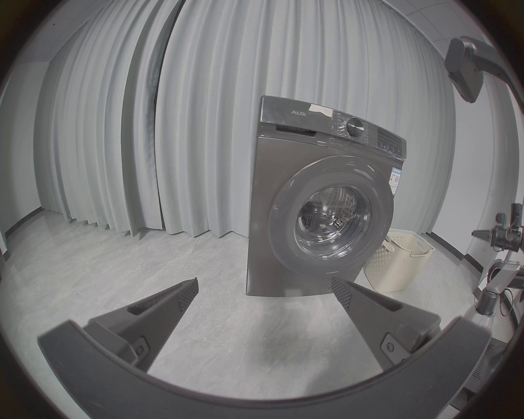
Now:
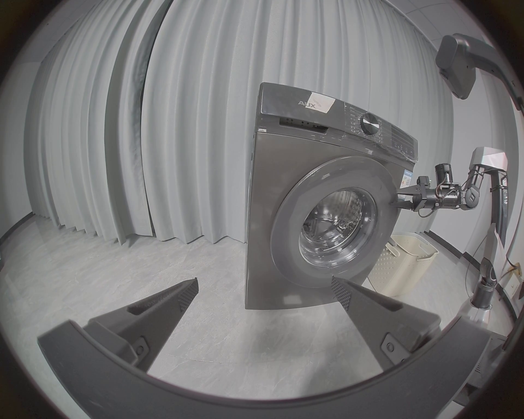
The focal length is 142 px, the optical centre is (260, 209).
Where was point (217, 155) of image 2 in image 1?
[224, 155]
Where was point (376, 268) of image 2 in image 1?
[373, 263]
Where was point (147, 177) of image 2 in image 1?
[160, 175]
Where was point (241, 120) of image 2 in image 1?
[246, 124]
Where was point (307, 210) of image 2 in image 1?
[300, 204]
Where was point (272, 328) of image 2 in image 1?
[270, 314]
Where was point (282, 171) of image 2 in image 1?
[278, 168]
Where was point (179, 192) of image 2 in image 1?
[189, 189]
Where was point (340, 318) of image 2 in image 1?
[335, 308]
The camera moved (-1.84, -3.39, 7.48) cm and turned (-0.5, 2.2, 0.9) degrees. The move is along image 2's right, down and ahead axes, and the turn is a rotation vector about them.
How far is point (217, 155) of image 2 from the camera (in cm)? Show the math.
Match in image 1: (224, 155)
Lens distortion: small
Corrected for the turn = (224, 155) rotated by (0.5, -2.2, -0.9) degrees = (217, 154)
Shift in y = 154 - 155 = -1 px, too small to triangulate
Estimated depth ≈ 81.0 cm
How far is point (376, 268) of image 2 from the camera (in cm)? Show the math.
Match in image 1: (373, 263)
Lens distortion: too large to triangulate
Estimated depth ≈ 70.2 cm
